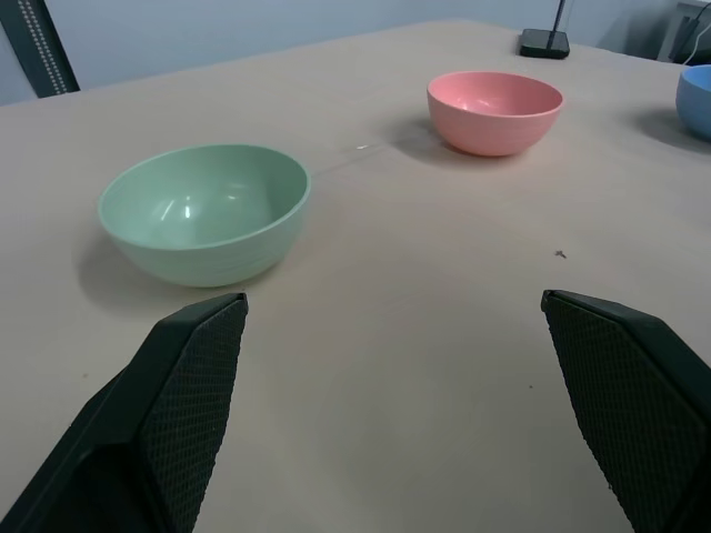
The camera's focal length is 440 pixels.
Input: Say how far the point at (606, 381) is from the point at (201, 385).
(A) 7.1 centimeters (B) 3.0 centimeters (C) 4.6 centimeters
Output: A
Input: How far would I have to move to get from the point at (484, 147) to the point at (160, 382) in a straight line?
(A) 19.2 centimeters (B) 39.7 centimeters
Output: B
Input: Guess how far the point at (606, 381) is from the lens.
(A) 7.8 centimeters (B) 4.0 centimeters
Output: A
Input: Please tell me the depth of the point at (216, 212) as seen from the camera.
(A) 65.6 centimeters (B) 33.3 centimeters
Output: B
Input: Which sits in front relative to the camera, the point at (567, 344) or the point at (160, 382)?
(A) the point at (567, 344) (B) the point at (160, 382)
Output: B
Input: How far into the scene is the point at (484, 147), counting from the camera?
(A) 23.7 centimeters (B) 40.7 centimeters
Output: B
